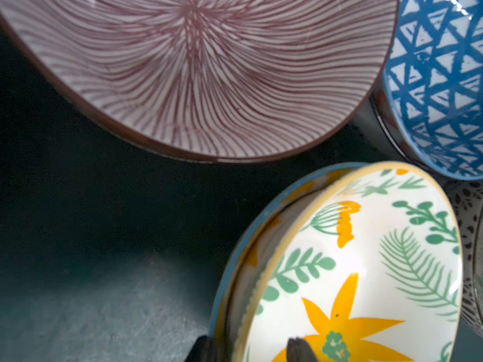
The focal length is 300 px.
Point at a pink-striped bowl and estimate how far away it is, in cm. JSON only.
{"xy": [211, 38], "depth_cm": 12.1}
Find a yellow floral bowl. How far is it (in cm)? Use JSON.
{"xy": [358, 287], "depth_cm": 15.0}
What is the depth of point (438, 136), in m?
0.16
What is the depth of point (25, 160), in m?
0.12
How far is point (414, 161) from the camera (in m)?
0.13
